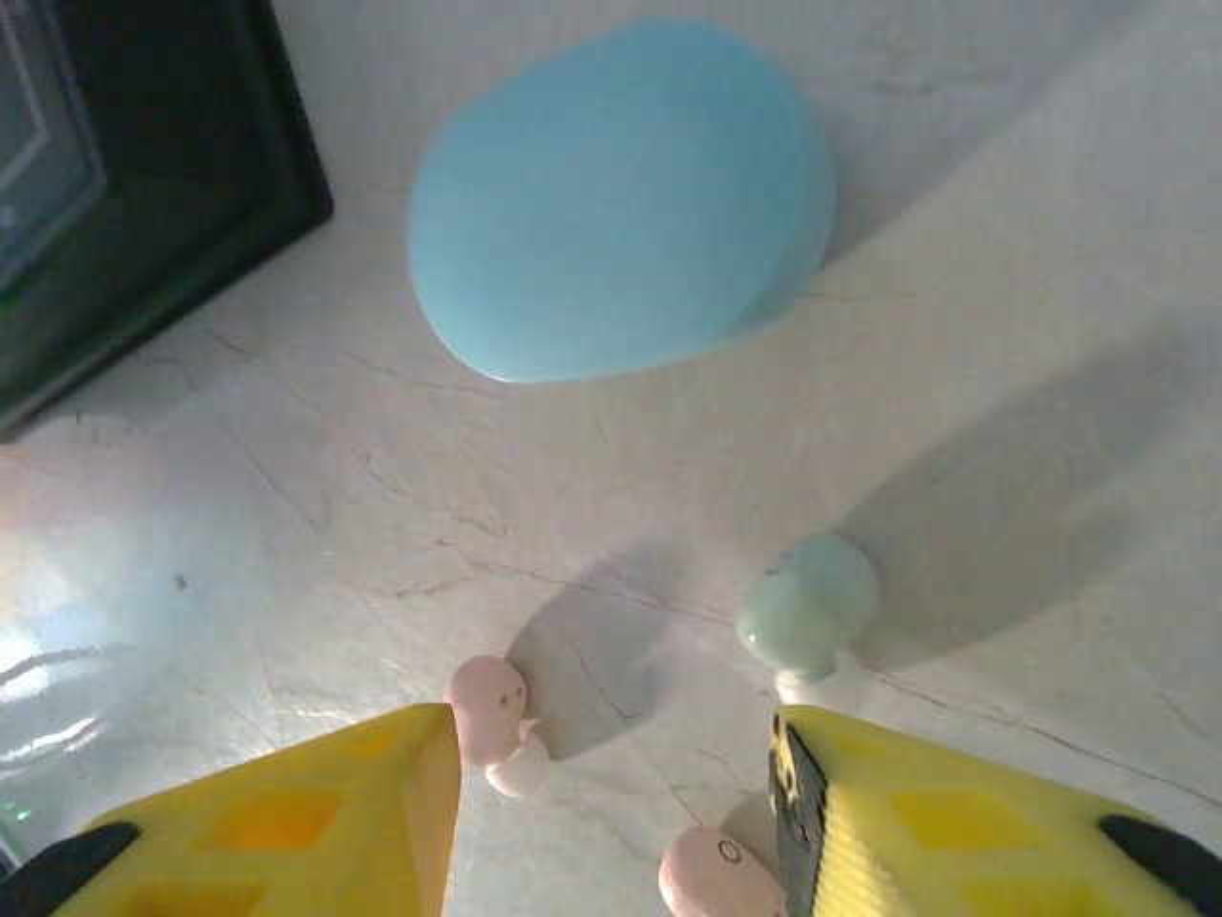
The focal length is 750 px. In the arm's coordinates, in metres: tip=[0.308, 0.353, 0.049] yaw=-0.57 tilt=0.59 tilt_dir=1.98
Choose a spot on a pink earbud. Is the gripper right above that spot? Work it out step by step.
Pink earbud: at (493, 717)
Going straight down, the gripper lands at: (718, 645)
Gap right in the image: about -0.039 m
Gap up in the image: about -0.018 m
Image right, in the arm's axes = (cos(yaw), sin(yaw)) = (cos(-0.57), sin(-0.57)) = (0.842, -0.540)
Image up, in the arm's axes = (-sin(yaw), cos(yaw)) = (0.540, 0.842)
Move = gap right * image right + gap up * image up = -0.039 * (0.842, -0.540) + (-0.018) * (0.540, 0.842) = (-0.043, 0.006) m
New position = tip + move = (0.308, 0.353) + (-0.043, 0.006) = (0.265, 0.359) m
Length of the move = sqrt((-0.043)^2 + 0.006^2) = 0.043 m
Lined up (within 0.02 m)? 0.043 >= 0.02, so no
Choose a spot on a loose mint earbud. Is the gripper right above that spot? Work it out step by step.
Loose mint earbud: at (806, 600)
Going straight down, the gripper lands at: (718, 645)
Gap right in the image: about 0.015 m
Gap up in the image: about 0.010 m
Image right, in the arm's axes = (cos(yaw), sin(yaw)) = (cos(-0.57), sin(-0.57)) = (0.842, -0.540)
Image up, in the arm's axes = (-sin(yaw), cos(yaw)) = (0.540, 0.842)
Move = gap right * image right + gap up * image up = 0.015 * (0.842, -0.540) + 0.010 * (0.540, 0.842) = (0.018, 0.000) m
New position = tip + move = (0.308, 0.353) + (0.018, 0.000) = (0.326, 0.353) m
Length of the move = sqrt(0.018^2 + 0.000^2) = 0.018 m
Lined up (within 0.02 m)? 0.018 < 0.02, so yes
